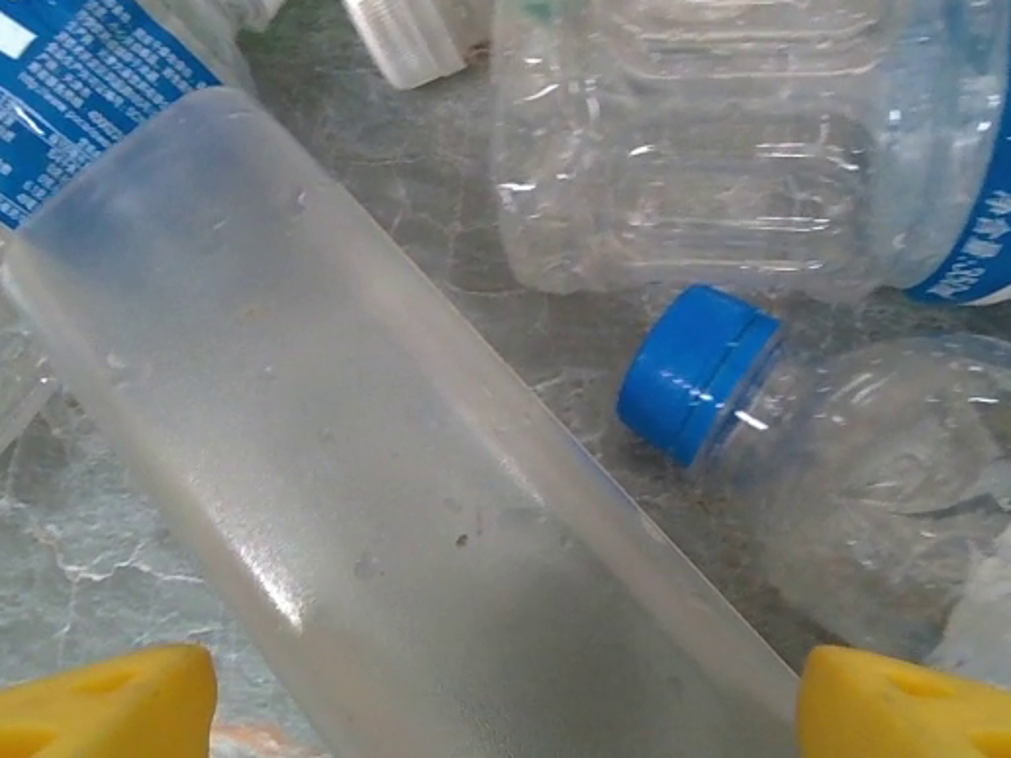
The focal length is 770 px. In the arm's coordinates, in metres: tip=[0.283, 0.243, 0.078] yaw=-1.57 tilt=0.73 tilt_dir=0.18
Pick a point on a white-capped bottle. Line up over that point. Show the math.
White-capped bottle: at (38, 40)
Where the gripper would land: (522, 673)
Error right in the picture ≈ -0.088 m
Error up in the picture ≈ 0.109 m
Picture right, in the arm's axes = (cos(yaw), sin(yaw)) = (cos(-1.57), sin(-1.57)) = (0.001, -1.000)
Picture up, in the arm's axes = (-sin(yaw), cos(yaw)) = (1.000, 0.001)
Move = error right × picture right + error up × picture up = -0.088 × (0.001, -1.000) + 0.109 × (1.000, 0.001) = (0.109, 0.088) m
New position = tip + move = (0.283, 0.243) + (0.109, 0.088) = (0.392, 0.331) m
Distance to move = √(0.109² + 0.088²) = 0.140 m
Already lined up (within 0.02 m)? 0.140 ≥ 0.02, so no
